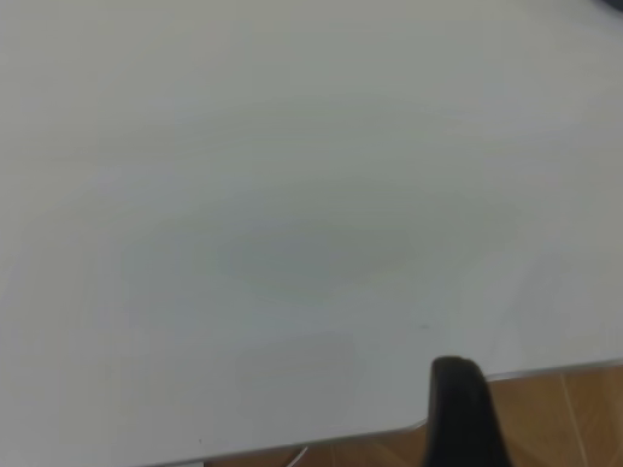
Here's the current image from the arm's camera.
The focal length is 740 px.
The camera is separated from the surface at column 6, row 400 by 47.5 centimeters.
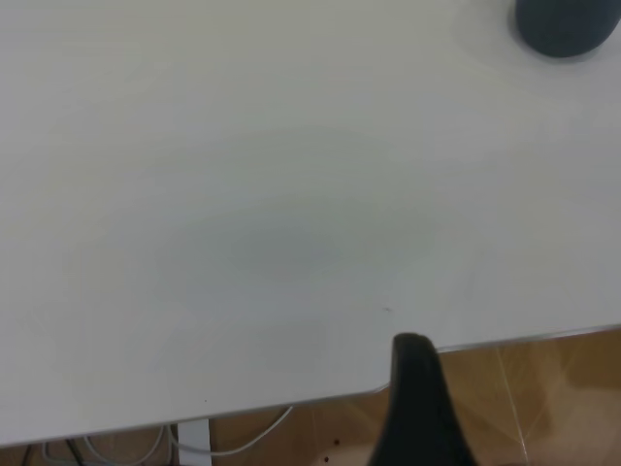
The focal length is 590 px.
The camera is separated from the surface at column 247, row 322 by 48.2 centimeters.
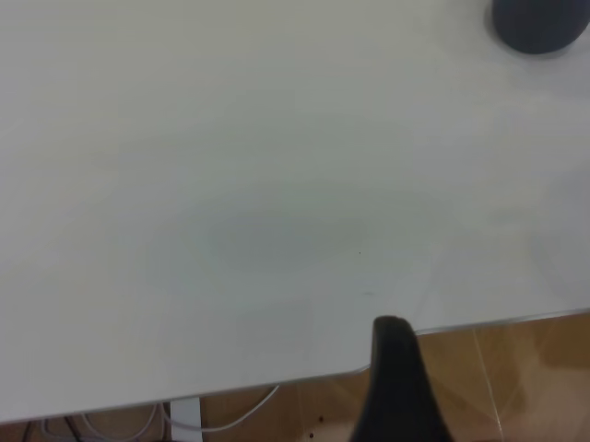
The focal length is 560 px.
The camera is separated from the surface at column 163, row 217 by 51.2 centimeters.
